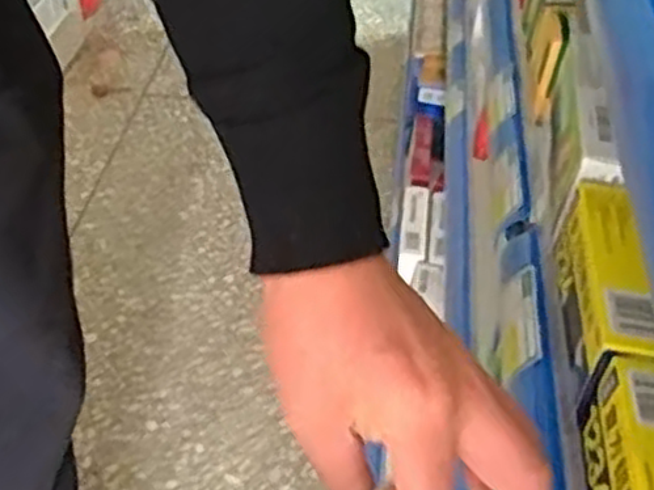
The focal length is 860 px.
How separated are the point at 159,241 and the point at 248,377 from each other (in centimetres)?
29.3

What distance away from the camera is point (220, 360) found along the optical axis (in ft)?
3.700

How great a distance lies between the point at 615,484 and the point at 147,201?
110.4cm

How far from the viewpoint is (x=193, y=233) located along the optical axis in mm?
1274

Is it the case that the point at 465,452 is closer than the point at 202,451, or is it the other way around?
the point at 465,452

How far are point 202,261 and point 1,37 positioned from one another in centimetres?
74.0

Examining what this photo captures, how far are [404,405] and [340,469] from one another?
2.11 inches

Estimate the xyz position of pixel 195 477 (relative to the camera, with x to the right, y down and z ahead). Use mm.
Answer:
(-153, 270, 1011)

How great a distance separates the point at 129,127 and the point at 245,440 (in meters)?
0.706

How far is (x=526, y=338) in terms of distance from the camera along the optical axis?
0.501m

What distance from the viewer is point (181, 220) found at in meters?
1.311

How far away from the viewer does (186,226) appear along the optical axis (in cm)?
129.6

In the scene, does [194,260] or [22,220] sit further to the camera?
[194,260]

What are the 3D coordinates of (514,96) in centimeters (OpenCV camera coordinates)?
(14.1, -11.3, 65.9)

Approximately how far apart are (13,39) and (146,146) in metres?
0.963

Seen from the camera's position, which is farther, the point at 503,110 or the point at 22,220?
the point at 503,110

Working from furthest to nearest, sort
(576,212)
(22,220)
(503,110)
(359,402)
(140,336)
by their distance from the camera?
(140,336)
(503,110)
(22,220)
(576,212)
(359,402)

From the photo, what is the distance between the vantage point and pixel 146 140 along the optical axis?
148.7 cm

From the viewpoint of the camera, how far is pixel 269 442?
105.3 centimetres

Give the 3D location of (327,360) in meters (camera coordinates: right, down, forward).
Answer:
(0.000, 0.044, 0.330)

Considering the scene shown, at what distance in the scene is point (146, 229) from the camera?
1.322 m

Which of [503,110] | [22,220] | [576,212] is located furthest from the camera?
[503,110]

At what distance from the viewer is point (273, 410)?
108.8 centimetres
